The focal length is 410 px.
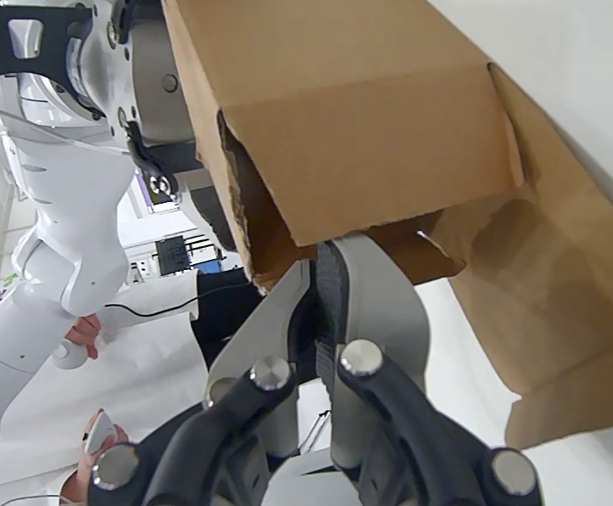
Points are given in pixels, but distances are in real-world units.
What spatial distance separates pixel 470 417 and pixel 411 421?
0.457 ft

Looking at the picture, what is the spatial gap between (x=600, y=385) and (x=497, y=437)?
0.255 feet

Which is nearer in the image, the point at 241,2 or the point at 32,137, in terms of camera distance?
the point at 241,2

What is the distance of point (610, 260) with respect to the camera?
0.094 m

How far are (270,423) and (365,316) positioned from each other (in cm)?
3.1

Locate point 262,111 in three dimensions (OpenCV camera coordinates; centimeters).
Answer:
(-1.2, -3.6, 10.3)

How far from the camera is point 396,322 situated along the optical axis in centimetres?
9.3

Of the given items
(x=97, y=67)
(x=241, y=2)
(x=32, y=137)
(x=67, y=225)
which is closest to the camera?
(x=241, y=2)

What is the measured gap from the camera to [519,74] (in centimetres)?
10.5

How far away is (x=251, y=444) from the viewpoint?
0.077 meters

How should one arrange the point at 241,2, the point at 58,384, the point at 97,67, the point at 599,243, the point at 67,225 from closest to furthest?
the point at 599,243
the point at 241,2
the point at 97,67
the point at 67,225
the point at 58,384

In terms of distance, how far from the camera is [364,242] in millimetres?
108

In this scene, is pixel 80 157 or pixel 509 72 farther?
pixel 80 157

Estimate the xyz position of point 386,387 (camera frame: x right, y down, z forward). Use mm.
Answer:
(15, 26, 76)

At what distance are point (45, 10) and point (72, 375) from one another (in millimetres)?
771

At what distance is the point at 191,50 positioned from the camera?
0.382ft

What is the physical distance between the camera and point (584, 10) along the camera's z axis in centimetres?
8.2

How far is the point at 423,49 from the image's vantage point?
11.7 centimetres

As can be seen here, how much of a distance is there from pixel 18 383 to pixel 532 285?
60.7cm

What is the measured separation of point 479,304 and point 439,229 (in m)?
0.034

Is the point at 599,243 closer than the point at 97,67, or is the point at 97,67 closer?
the point at 599,243

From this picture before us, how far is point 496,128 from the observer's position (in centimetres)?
11.4

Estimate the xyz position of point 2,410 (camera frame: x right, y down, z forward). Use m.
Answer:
(-0.392, 0.201, 0.517)
